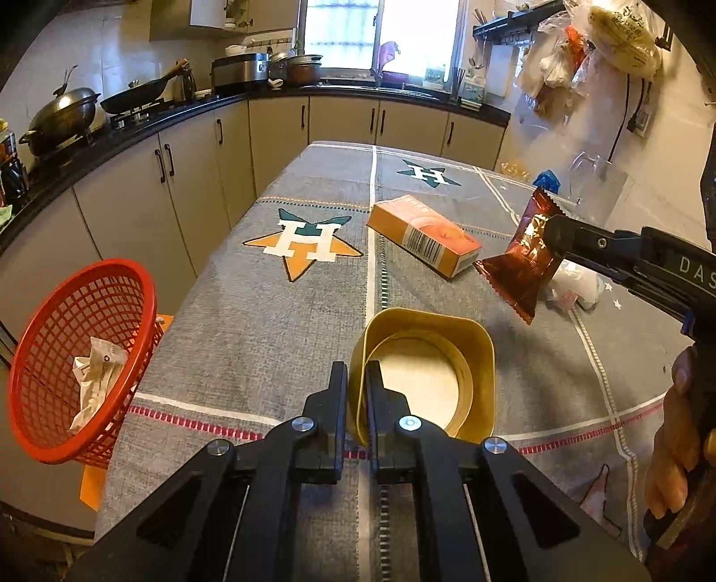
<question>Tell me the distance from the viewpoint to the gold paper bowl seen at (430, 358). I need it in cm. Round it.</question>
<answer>Approx. 14 cm.</answer>
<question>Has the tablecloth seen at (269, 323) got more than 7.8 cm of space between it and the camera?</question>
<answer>Yep.</answer>
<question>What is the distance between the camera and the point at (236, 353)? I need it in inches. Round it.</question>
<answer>Approx. 6 in.</answer>
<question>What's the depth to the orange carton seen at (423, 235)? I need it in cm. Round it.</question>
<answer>Approx. 23 cm.</answer>
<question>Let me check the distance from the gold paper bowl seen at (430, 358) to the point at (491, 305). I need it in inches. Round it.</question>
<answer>Approx. 4 in.</answer>
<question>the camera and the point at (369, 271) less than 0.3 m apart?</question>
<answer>Yep.</answer>
